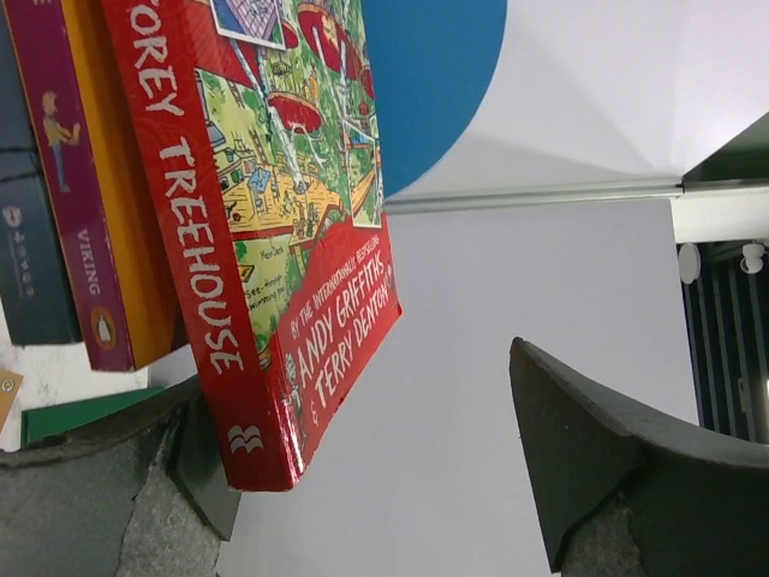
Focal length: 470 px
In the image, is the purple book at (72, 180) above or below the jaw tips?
Above
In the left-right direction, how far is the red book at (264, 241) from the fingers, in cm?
Left: 2.6 cm
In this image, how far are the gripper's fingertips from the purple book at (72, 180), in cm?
About 9.3 cm
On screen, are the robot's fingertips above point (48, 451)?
Yes
